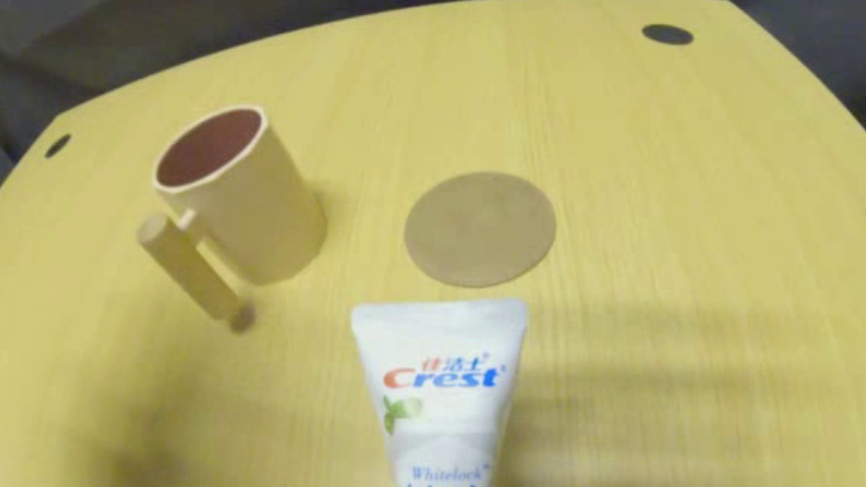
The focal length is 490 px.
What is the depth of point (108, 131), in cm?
49.4
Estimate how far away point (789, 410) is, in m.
0.200
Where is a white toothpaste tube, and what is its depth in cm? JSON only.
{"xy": [439, 348], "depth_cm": 11.7}
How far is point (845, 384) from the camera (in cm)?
19.9
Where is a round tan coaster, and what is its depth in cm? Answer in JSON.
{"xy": [480, 229], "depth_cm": 29.3}
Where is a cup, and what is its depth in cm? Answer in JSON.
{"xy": [231, 184], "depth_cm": 21.0}
